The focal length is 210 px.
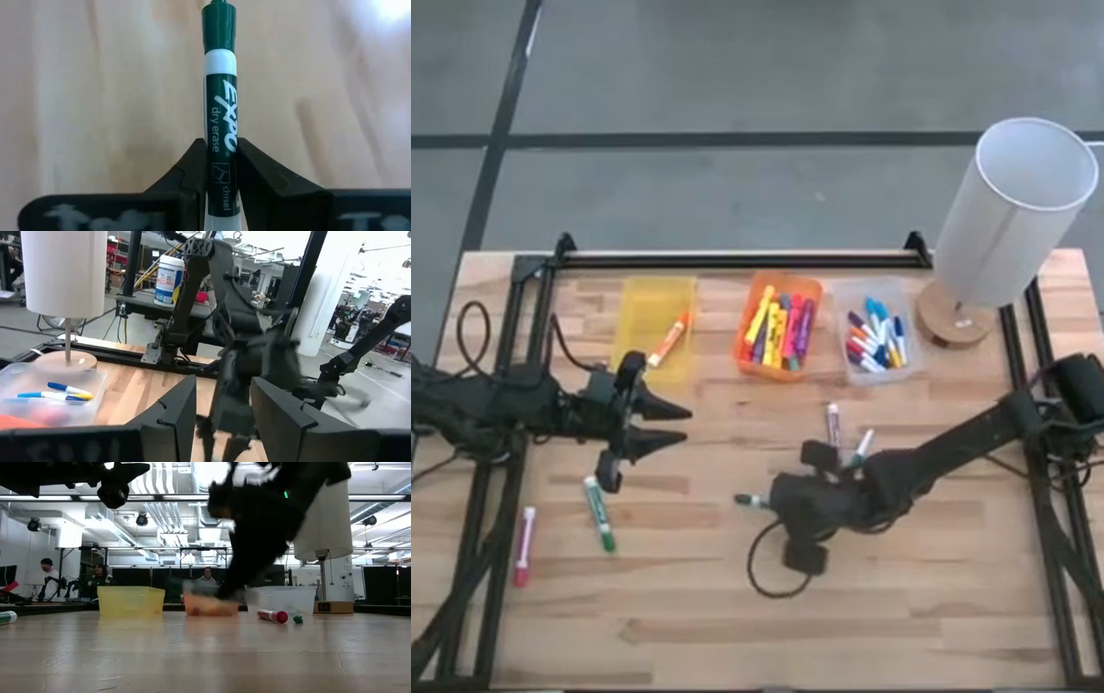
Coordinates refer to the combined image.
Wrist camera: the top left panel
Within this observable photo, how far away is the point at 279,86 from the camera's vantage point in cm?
14.6

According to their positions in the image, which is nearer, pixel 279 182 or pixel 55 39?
pixel 279 182

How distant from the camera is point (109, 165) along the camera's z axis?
0.434ft

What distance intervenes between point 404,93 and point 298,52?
0.079m

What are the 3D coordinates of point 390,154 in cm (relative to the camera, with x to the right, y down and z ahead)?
(12.3, 2.7, 13.6)

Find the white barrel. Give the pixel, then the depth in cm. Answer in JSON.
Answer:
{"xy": [221, 63], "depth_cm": 9.4}

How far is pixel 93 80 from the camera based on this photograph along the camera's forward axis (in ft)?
0.478

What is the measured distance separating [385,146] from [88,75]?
209 mm

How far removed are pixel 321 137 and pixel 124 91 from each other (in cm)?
13.7

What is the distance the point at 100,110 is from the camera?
0.462 ft

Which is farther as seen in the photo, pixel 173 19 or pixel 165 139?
pixel 173 19

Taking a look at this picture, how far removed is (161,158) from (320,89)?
119 mm

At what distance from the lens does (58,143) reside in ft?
0.443

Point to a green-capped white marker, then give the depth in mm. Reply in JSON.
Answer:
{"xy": [220, 96], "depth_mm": 92}

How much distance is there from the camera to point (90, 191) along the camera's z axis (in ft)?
0.422

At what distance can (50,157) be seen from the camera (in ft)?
0.436

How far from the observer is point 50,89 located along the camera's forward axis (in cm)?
14.4

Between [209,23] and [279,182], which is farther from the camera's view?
[209,23]

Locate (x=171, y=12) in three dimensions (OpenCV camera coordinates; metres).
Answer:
(-0.026, -0.078, 0.159)
